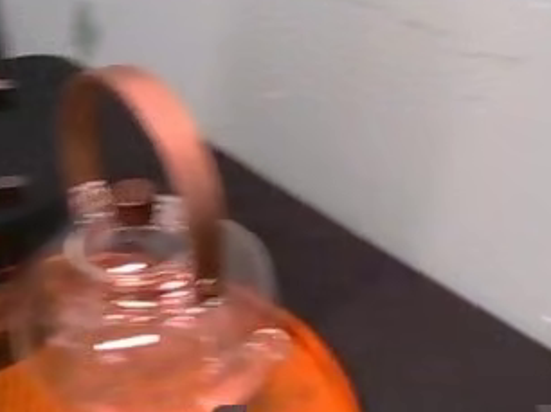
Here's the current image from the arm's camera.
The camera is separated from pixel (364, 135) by 539 millimetres.
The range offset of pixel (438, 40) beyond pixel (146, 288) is 83 millimetres.
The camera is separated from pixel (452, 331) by 472 millimetres.
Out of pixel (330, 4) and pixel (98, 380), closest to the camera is pixel (98, 380).
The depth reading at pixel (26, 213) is 611 millimetres.
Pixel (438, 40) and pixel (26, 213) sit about 365 millimetres from each other.
